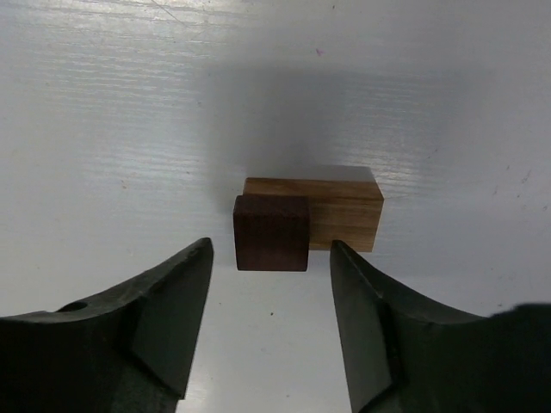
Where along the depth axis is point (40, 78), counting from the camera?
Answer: That's 13 centimetres.
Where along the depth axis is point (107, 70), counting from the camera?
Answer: That's 13 centimetres.
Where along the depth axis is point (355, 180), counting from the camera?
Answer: That's 15 centimetres.
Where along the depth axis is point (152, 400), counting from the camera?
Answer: That's 9 centimetres.
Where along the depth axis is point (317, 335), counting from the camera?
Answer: That's 21 centimetres.
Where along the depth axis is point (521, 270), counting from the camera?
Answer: That's 18 centimetres.
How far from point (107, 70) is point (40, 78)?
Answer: Roughly 3 centimetres in a straight line.
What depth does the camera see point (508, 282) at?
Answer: Estimated at 19 centimetres.
